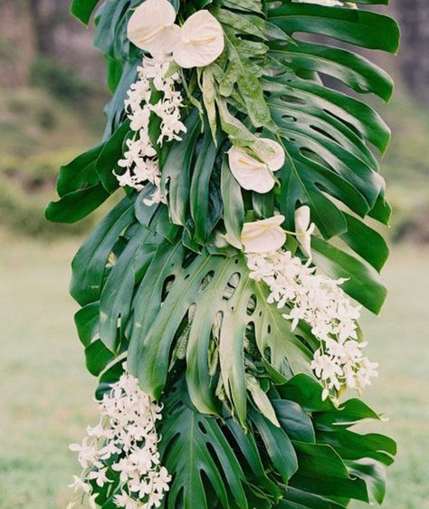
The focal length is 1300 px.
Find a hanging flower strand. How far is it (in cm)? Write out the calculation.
Location: (309, 301)
Edge pixels: (260, 221), (363, 388)
Apparent span = sqrt((363 - 260)^2 + (388 - 221)^2) = 196 px
True span ≈ 34.6 cm
Distance = focal length * true span / apparent span = 1300 * 34.6 / 196 = 229.5 cm
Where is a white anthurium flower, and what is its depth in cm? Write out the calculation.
Location: (199, 41)
Edge pixels: (185, 68), (213, 15)
Apparent span = sqrt((213 - 185)^2 + (68 - 15)^2) = 60 px
True span ≈ 10.2 cm
Distance = focal length * true span / apparent span = 1300 * 10.2 / 60 = 221.0 cm
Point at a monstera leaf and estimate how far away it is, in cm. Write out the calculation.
Location: (204, 320)
Edge pixels: (137, 291), (307, 370)
Apparent span = sqrt((307 - 137)^2 + (370 - 291)^2) = 187 px
True span ≈ 34.0 cm
Distance = focal length * true span / apparent span = 1300 * 34.0 / 187 = 236.4 cm
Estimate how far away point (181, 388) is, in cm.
242.1
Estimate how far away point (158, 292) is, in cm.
236.7
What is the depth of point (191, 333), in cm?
232.8
